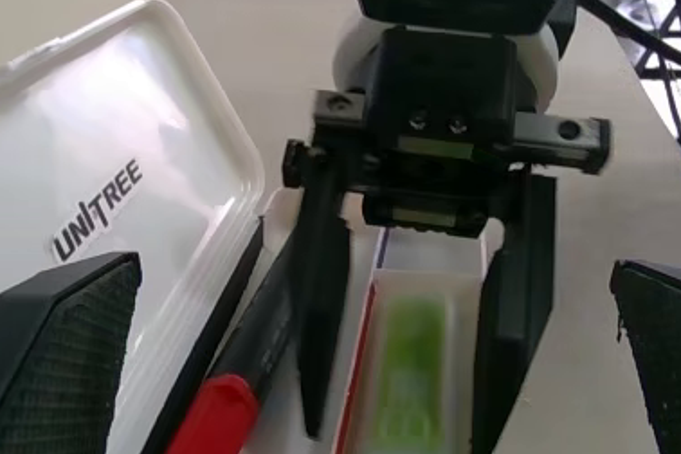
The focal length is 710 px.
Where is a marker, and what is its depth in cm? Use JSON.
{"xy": [218, 422], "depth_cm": 18.1}
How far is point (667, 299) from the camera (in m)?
0.087
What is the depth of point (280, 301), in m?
0.225
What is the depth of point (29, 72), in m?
0.181
